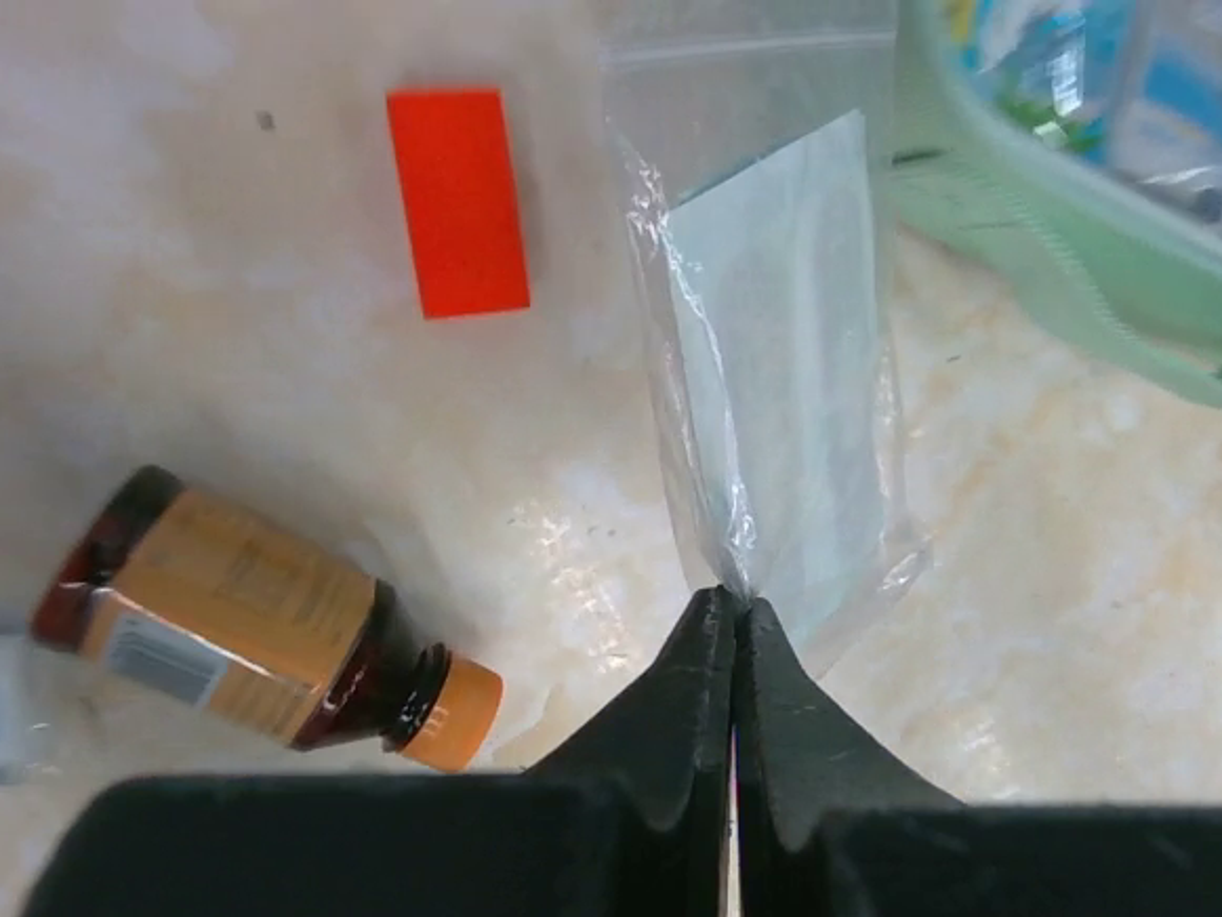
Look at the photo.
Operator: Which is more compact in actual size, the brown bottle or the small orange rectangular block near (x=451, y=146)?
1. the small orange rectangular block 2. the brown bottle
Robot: 1
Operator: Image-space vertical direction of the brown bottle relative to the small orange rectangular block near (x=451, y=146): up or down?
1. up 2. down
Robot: 2
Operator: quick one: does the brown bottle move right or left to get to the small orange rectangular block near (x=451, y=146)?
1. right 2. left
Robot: 1
